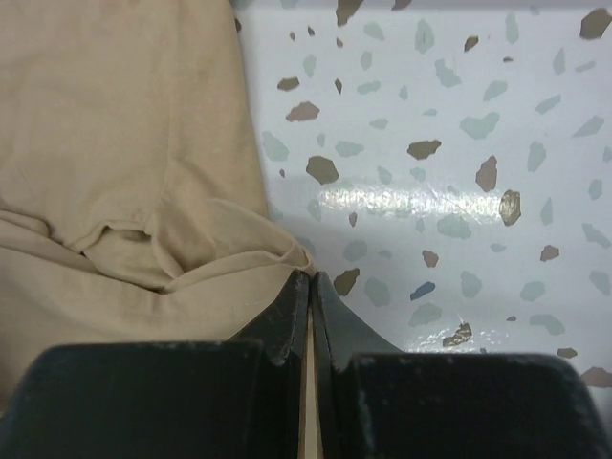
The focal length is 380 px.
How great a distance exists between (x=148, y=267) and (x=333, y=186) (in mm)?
121

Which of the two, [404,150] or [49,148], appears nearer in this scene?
[404,150]

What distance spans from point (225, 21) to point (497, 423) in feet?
0.84

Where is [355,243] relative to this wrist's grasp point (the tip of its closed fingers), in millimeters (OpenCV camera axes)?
(27, -13, 81)

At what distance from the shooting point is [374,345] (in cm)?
8.0

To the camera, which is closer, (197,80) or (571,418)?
(571,418)

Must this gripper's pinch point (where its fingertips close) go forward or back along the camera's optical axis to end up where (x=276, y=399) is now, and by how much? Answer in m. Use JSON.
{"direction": "back", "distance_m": 0.100}

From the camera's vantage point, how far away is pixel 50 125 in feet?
0.81

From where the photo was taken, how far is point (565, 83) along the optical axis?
213mm

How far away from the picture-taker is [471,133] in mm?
220

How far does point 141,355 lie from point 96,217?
0.753ft

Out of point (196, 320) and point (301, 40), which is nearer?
point (196, 320)

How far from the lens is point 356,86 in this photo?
23.0cm

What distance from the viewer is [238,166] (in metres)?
0.23

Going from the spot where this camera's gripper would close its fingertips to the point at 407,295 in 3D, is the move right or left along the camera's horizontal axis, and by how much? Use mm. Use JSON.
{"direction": "right", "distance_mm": 58}

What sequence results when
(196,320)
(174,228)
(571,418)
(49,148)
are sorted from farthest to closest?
(49,148), (174,228), (196,320), (571,418)

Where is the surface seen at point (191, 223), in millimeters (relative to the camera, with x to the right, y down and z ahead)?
(-74, -7, 227)

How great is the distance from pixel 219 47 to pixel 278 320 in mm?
198

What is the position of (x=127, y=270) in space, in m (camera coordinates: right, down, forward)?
(-0.112, 0.021, 0.225)

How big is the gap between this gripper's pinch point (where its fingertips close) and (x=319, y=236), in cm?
8.6

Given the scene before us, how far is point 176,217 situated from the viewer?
22.5 centimetres

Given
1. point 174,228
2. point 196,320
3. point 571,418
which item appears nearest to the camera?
point 571,418

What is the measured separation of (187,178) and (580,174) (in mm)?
230

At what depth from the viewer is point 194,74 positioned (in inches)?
9.10

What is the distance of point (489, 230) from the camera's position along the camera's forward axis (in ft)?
0.72

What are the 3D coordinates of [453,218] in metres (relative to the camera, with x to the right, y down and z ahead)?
(0.083, -0.010, 0.222)

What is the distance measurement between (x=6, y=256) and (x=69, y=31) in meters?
0.15
